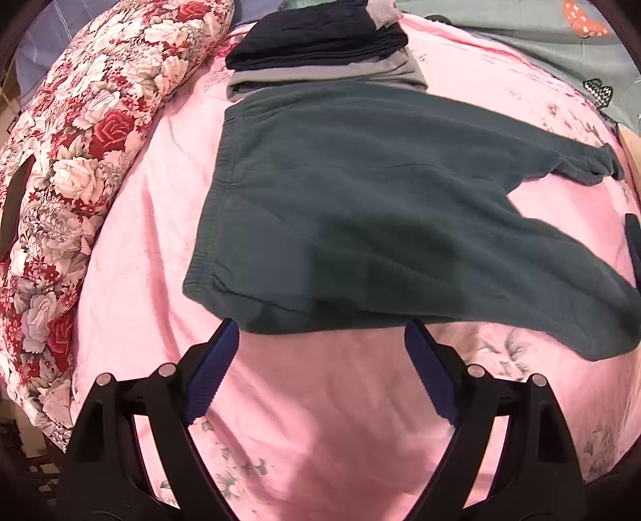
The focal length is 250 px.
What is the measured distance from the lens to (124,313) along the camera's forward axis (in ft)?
0.542

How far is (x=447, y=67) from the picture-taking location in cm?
25.5

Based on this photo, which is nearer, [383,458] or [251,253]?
[383,458]

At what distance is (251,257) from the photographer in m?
0.166

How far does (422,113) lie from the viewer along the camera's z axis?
0.208 meters

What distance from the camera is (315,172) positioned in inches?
7.45

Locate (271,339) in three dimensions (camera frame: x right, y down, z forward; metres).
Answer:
(-0.031, 0.054, 0.151)

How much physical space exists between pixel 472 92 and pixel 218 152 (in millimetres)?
330

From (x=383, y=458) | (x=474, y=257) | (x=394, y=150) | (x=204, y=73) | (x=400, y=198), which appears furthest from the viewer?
(x=204, y=73)

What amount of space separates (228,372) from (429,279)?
0.481 feet

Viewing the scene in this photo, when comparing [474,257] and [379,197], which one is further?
[379,197]

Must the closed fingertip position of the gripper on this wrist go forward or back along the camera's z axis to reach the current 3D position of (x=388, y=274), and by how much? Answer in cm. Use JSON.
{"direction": "forward", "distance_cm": 2.3}

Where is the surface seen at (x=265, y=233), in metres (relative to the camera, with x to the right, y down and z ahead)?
(-0.039, -0.016, 0.172)

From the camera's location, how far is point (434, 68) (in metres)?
0.255

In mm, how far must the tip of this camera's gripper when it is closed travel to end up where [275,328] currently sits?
38

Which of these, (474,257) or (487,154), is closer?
(474,257)

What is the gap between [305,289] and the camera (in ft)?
0.513

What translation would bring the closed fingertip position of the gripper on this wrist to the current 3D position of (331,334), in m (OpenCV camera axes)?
(0.008, 0.014, 0.018)

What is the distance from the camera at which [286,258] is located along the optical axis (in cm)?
16.5

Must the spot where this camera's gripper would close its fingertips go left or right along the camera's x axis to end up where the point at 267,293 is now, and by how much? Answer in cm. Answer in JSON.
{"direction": "left", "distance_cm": 3.4}

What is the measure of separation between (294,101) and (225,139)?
82mm

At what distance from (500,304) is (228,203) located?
0.718 feet

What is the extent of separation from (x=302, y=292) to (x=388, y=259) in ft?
0.197

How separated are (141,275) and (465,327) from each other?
0.263m

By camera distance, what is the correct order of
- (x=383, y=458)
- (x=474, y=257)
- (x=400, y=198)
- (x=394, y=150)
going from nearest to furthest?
(x=383, y=458) < (x=474, y=257) < (x=400, y=198) < (x=394, y=150)

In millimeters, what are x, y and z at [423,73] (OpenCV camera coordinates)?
(144, -252, 250)

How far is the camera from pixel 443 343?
14.0 centimetres
